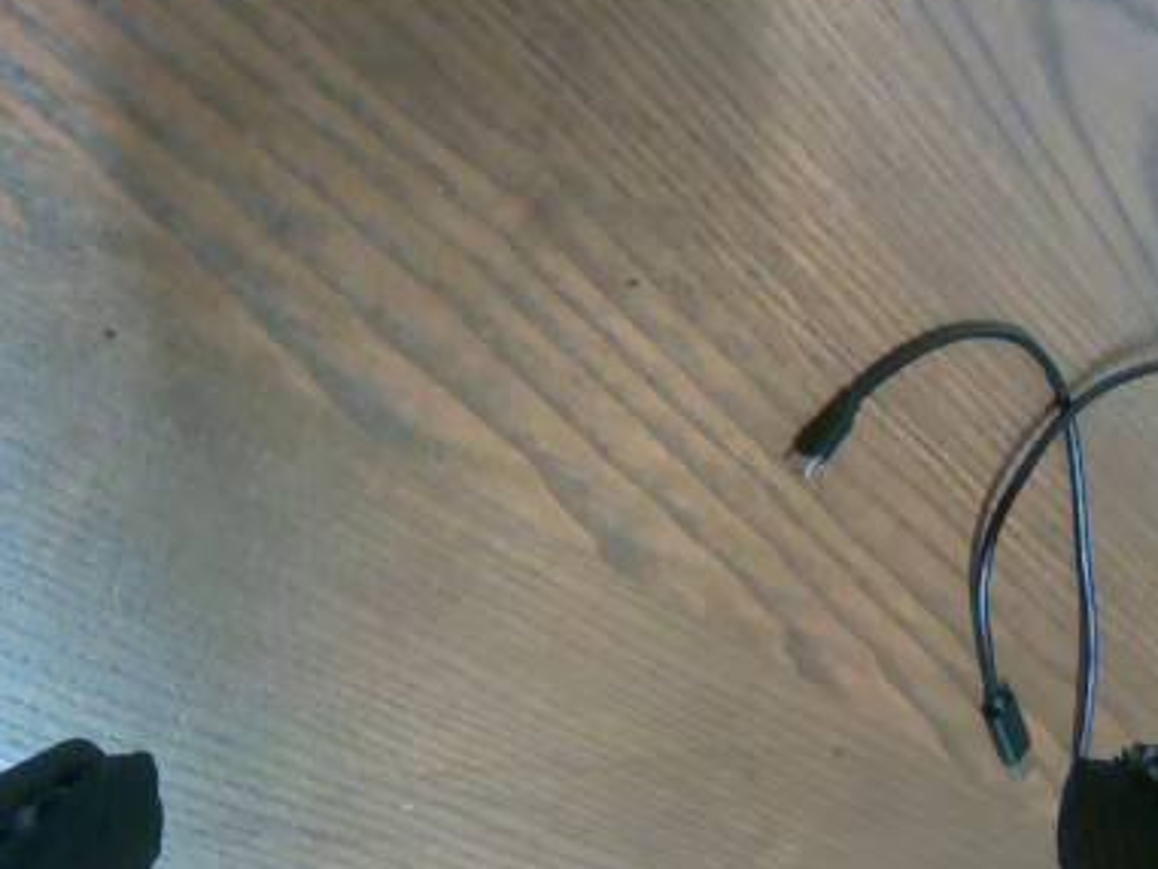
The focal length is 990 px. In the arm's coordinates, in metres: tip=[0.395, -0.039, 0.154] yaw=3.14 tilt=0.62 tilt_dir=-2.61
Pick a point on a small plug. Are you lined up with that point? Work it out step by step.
Small plug: pixel (1004, 709)
Going straight down, the gripper lands at: (248, 505)
Error right in the image: about 0.277 m
Error up in the image: about -0.109 m
Image right, in the arm's axes = (cos(yaw), sin(yaw)) = (cos(3.14), sin(3.14)) = (-1.000, 0.002)
Image up, in the arm's axes = (-sin(yaw), cos(yaw)) = (-0.002, -1.000)
Move = error right * image right + error up * image up = 0.277 * (-1.000, 0.002) + (-0.109) * (-0.002, -1.000) = (-0.277, 0.110) m
New position = tip + move = (0.395, -0.039) + (-0.277, 0.110) = (0.118, 0.071) m
Length of the move = sqrt((-0.277)^2 + 0.110^2) = 0.298 m
Lined up (within 0.02 m)? 0.298 >= 0.02, so no
